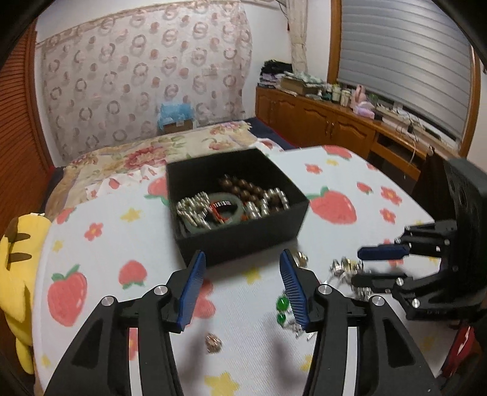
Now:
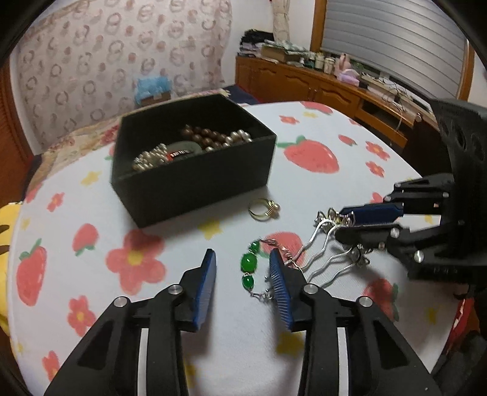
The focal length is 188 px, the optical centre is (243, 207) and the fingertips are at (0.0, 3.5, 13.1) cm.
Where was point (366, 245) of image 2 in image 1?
[375, 290]
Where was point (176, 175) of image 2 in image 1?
[226, 233]
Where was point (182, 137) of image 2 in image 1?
[223, 188]
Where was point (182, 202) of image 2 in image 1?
[229, 253]
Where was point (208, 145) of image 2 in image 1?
[247, 199]
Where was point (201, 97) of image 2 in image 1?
[238, 149]
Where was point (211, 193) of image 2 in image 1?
[253, 246]
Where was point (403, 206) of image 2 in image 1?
[410, 248]
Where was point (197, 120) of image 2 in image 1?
[232, 170]
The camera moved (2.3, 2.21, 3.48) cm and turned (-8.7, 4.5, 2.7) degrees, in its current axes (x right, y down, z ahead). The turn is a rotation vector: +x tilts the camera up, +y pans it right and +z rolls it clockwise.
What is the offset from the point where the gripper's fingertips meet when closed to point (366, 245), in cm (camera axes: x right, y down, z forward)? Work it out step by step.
Same point in image 1: (375, 290)
Lens distortion: too large to triangulate
Depth: about 11.4 cm
Right of the camera: about 9.0 cm
Down from the camera: about 2.8 cm
From the fingertips = (right, down, depth) - fingertips = (9.0, 2.8, 11.4) - (0.0, 3.5, 13.1) = (9.0, -0.7, -1.7) cm
Between the fingers? no
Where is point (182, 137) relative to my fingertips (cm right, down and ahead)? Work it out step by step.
Same point in image 1: (223, 188)
Lens distortion: too large to triangulate
Depth: about 20.7 cm
Right of the camera: about -7.3 cm
Down from the camera: about -8.4 cm
From the fingertips = (right, down, depth) - fingertips = (-7.3, -8.4, 20.7) - (0.0, 3.5, 13.1) = (-7.3, -11.9, 7.6) cm
Between the fingers? no
